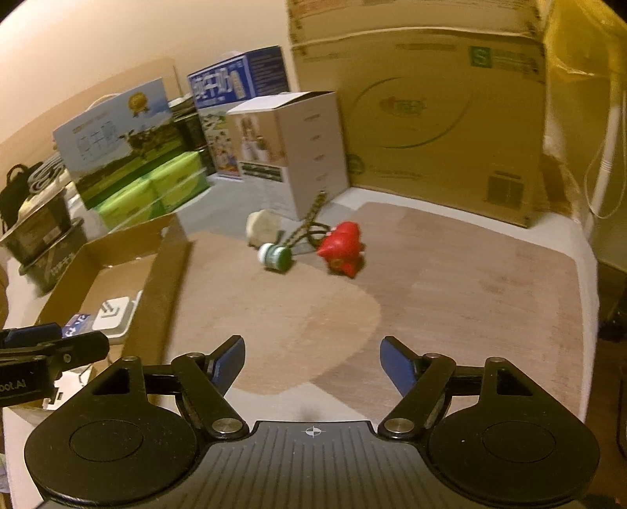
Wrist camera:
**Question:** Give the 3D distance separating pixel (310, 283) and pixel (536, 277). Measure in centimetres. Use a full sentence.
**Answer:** Taking depth into account, pixel (310, 283) and pixel (536, 277) are 28.3cm apart.

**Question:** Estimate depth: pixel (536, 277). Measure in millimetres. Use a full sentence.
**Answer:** From where the picture was taken, pixel (536, 277) is about 281mm away.

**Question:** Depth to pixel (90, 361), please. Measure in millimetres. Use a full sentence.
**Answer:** Pixel (90, 361) is at a depth of 129mm.

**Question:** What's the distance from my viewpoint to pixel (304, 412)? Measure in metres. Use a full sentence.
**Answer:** The depth of pixel (304, 412) is 0.227m.

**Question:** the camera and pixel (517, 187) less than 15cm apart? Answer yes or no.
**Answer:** no

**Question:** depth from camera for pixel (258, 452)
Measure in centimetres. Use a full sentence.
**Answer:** Pixel (258, 452) has a depth from the camera of 4.9cm.

